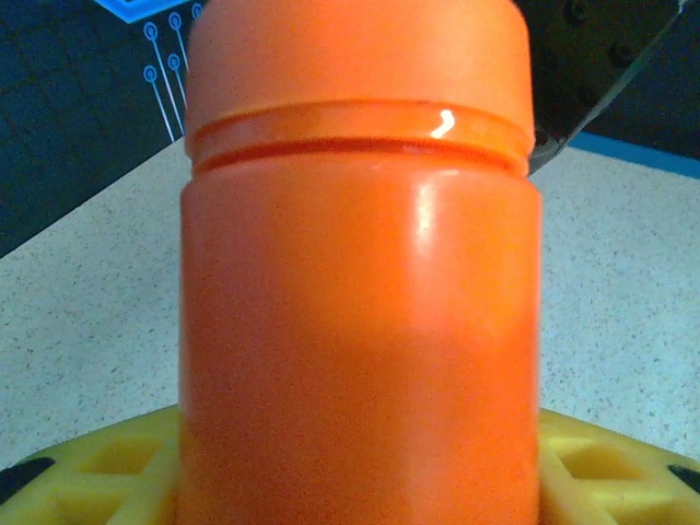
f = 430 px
> For the point at column 98, row 278 and the point at column 196, row 356, which is farther from the camera?
point at column 98, row 278
> Which is closer to the camera if you compare the point at column 159, row 382 and the point at column 643, row 93?
point at column 159, row 382
> Tell me: the point at column 675, row 115 or the point at column 594, row 22, which is nearer the camera?
point at column 594, row 22
> distance from the point at column 196, row 356 to the point at column 643, row 93? Use inches.
25.1
> So how far away from us is the point at column 70, row 203 in this picture? Use inches.
17.2
